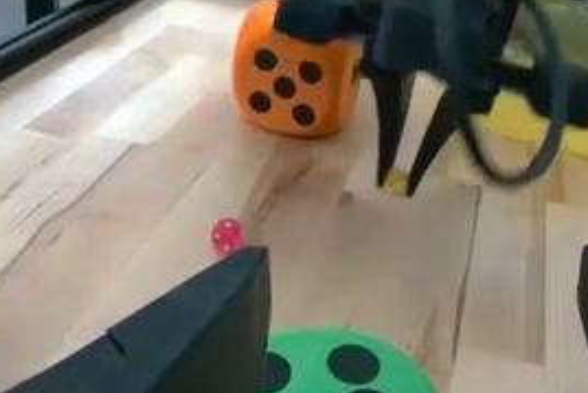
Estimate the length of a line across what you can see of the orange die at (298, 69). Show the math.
Physical size ≈ 8.9 cm
Opposite edges: (233, 53), (356, 84)
Apparent size = √((356 − 233)² + (84 − 53)²) = 127 px
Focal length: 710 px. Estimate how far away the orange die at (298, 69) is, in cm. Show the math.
Depth = focal length × physical size ÷ apparent size = 710 × 8.9 ÷ 127 = 49.8 cm
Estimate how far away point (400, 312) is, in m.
0.370
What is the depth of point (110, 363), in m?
0.067
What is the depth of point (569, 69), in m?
0.381
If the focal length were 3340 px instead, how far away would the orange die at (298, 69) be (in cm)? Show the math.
Depth = focal length × physical size ÷ apparent size = 3340 × 8.9 ÷ 127 = 234.1 cm
